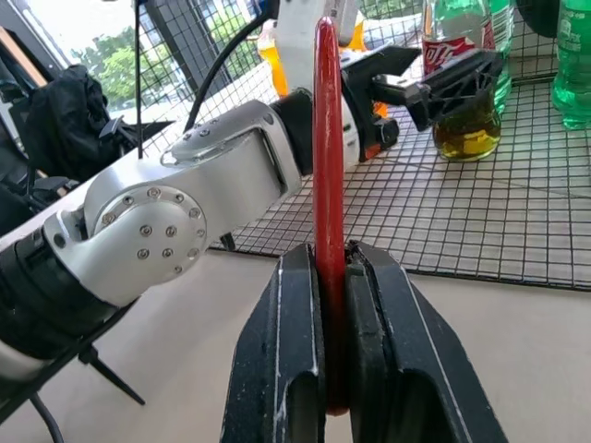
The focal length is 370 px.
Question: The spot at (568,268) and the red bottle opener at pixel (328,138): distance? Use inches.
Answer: roughly 8 inches

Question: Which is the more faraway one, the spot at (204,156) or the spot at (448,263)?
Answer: the spot at (448,263)

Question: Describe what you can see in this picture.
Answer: A gripper holds a long, thin red object upright over a pale surface, with a silver and black robot arm, black wire mesh and several bottles behind it.

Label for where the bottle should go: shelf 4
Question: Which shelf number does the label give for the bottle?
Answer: The label says the bottle should go on shelf 4.

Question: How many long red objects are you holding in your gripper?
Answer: One.

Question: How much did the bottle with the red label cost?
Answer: I can't tell from the photo.

